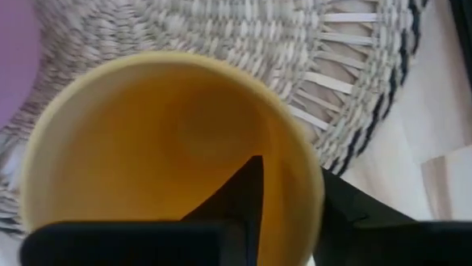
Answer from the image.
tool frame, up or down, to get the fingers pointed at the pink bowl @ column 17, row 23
Up

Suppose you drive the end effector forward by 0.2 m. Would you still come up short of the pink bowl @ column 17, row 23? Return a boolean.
False

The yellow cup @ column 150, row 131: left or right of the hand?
Left

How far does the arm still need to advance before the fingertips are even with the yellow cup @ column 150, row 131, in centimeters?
Around 1.8 cm

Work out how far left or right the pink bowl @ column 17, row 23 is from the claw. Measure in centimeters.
15.5 cm left

